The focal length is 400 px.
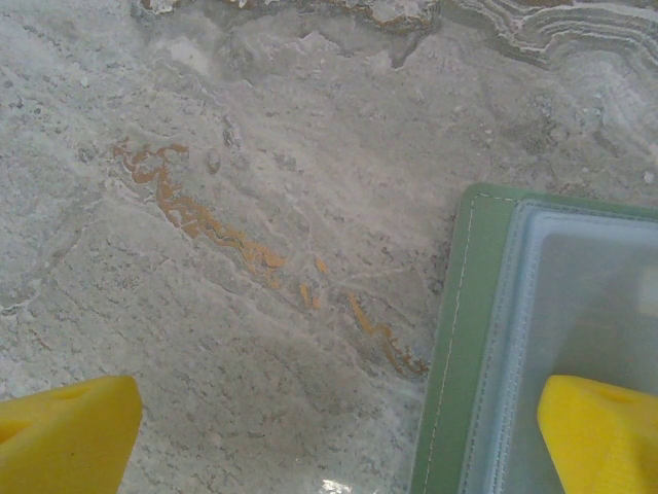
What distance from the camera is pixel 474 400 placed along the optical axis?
0.10 metres

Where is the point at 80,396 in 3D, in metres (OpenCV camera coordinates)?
(-0.050, 0.029, 0.078)

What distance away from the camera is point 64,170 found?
13.8 centimetres

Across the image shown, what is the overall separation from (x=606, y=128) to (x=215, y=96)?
4.47 inches

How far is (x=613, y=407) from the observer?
0.07m

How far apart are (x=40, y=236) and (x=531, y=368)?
159mm

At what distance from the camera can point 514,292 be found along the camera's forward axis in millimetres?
104

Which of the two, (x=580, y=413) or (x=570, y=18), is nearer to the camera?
(x=580, y=413)

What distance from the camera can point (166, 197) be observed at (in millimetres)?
129

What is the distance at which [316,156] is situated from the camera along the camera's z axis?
12.0 centimetres

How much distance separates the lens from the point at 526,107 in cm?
10.9

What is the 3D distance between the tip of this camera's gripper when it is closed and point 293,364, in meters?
0.03

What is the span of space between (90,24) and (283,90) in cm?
7.9

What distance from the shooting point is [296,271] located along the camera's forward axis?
118 mm

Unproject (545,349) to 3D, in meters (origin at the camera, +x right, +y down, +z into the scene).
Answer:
(0.054, 0.026, 0.102)

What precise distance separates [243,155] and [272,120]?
1.4 cm

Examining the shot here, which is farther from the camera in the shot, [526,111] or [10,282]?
[10,282]

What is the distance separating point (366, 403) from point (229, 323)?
4.6 cm

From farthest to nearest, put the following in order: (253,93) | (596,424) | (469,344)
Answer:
(253,93)
(469,344)
(596,424)

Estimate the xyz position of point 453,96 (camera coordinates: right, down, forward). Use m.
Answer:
(0.034, -0.043, 0.114)

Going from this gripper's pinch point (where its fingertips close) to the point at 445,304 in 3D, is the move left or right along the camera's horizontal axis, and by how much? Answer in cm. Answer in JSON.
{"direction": "right", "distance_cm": 2.9}

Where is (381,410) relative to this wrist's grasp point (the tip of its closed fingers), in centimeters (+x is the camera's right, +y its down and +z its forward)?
(1.2, 0.9, 1.7)

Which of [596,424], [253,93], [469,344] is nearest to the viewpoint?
[596,424]

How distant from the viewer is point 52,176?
0.14m

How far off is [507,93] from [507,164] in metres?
0.02

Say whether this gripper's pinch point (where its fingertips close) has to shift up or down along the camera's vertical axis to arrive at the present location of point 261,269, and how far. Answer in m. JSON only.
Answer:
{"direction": "up", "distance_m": 0.029}

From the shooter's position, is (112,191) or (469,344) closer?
(469,344)
